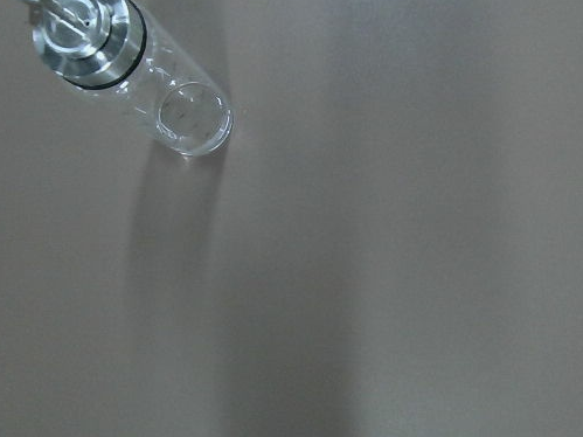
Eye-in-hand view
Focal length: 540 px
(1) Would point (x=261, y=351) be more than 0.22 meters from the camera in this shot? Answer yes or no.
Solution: Yes
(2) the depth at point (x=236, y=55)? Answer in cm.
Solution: The camera sees point (x=236, y=55) at a depth of 42.7 centimeters.
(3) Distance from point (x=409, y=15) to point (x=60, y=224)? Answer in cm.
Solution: Between point (x=60, y=224) and point (x=409, y=15), the distance is 31.9 centimeters.
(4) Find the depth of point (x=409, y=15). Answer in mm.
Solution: In this image, the depth of point (x=409, y=15) is roughly 408 millimeters.
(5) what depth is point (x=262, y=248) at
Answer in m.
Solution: From where the picture was taken, point (x=262, y=248) is about 0.413 meters away.
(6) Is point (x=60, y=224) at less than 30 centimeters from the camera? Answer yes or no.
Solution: No
